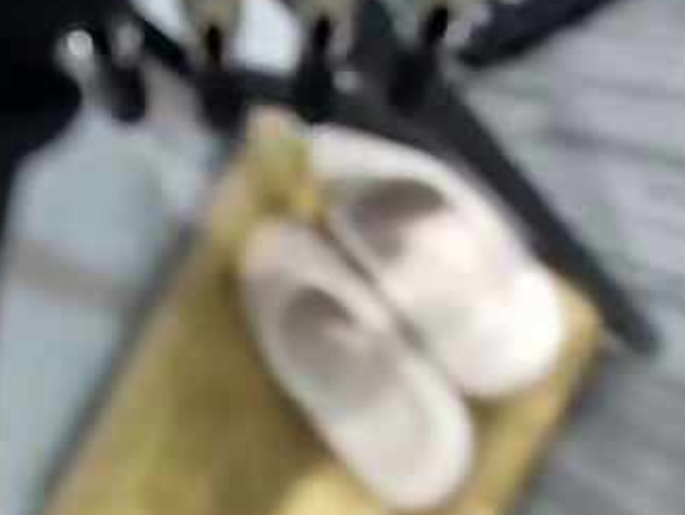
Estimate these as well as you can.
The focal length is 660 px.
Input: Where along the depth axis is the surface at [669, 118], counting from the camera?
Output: 813 millimetres
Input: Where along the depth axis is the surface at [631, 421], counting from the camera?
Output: 732 millimetres
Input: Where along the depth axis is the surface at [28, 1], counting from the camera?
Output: 70 millimetres
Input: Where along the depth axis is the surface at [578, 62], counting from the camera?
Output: 902 millimetres
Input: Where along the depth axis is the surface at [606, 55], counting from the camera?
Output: 881 millimetres
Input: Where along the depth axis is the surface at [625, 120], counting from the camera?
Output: 843 millimetres
